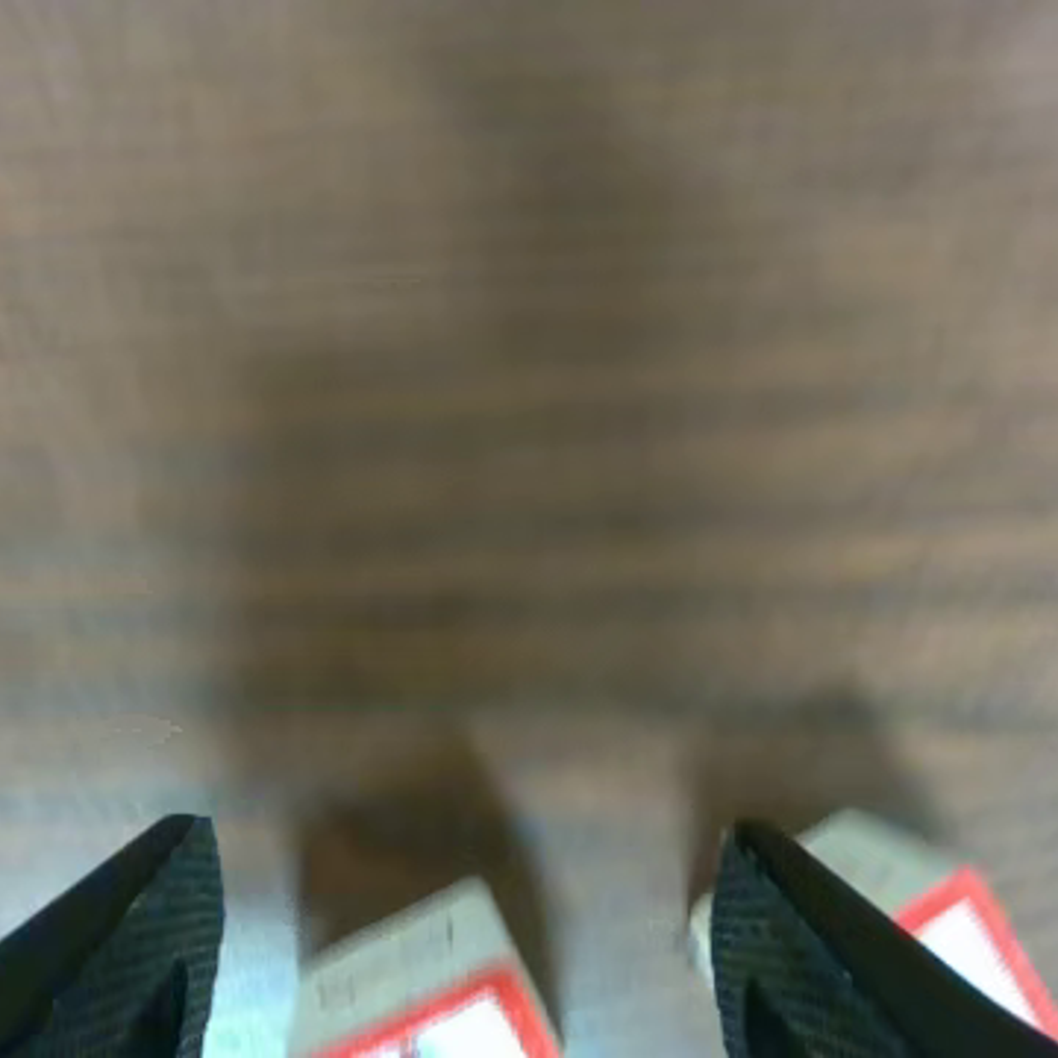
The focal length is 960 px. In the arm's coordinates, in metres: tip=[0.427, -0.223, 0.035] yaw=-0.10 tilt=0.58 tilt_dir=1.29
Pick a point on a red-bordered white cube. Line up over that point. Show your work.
Red-bordered white cube: pixel (415, 994)
Spot straight below the gripper: (417, 794)
Gap right in the picture ≈ -0.002 m
Gap up in the picture ≈ -0.019 m
Picture right, in the arm's axes = (cos(yaw), sin(yaw)) = (cos(-0.10), sin(-0.10)) = (0.995, -0.100)
Picture up, in the arm's axes = (-sin(yaw), cos(yaw)) = (0.100, 0.995)
Move = gap right × picture right + gap up × picture up = -0.002 × (0.995, -0.100) + (-0.019) × (0.100, 0.995) = (-0.004, -0.019) m
Goal = tip + move = (0.427, -0.223) + (-0.004, -0.019) = (0.423, -0.242) m
Distance to move = √((-0.004)² + (-0.019)²) = 0.019 m
Lined up before moving (within 0.02 m)? 0.019 < 0.02, so yes
